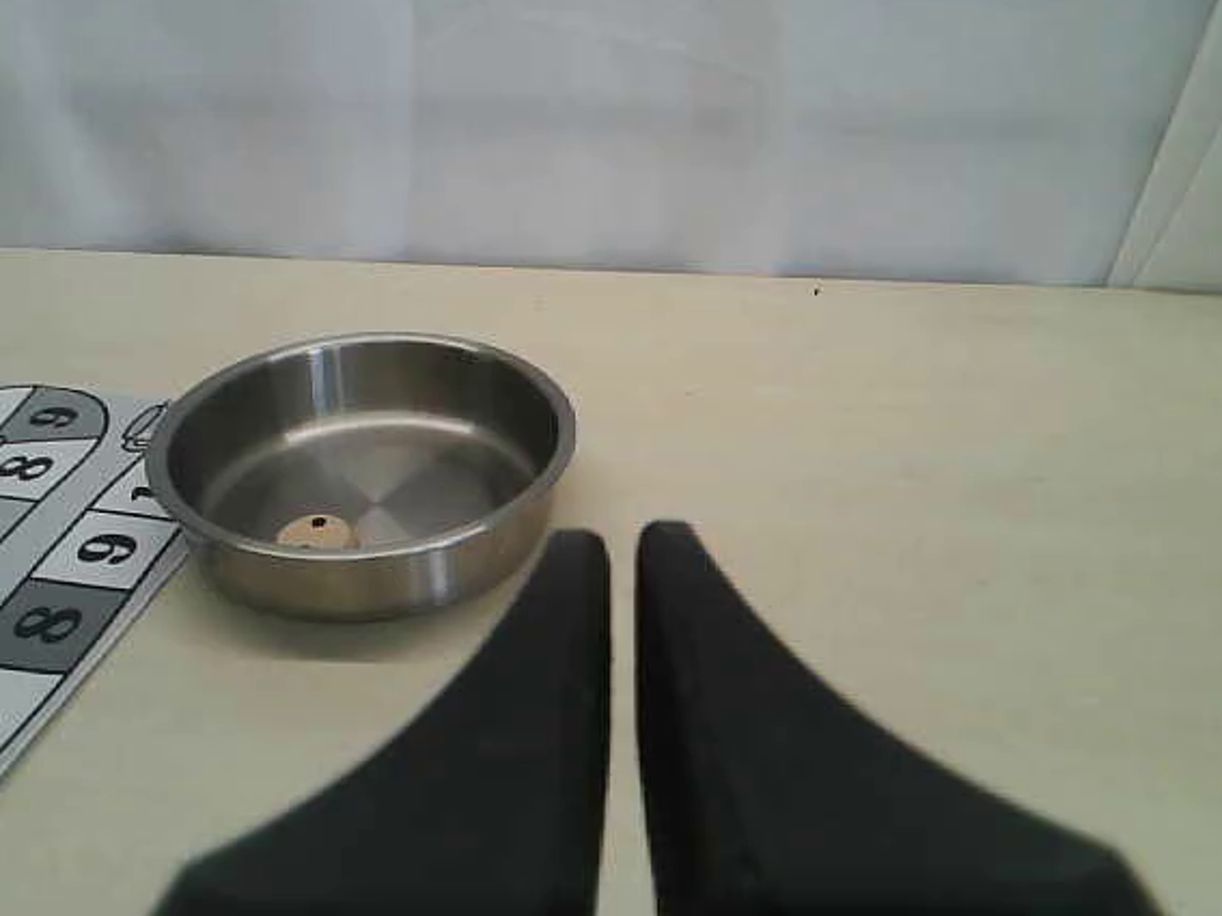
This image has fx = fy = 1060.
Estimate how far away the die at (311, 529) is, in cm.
41.5
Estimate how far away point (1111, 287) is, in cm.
71.9
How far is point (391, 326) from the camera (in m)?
0.643
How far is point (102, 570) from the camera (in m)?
0.441
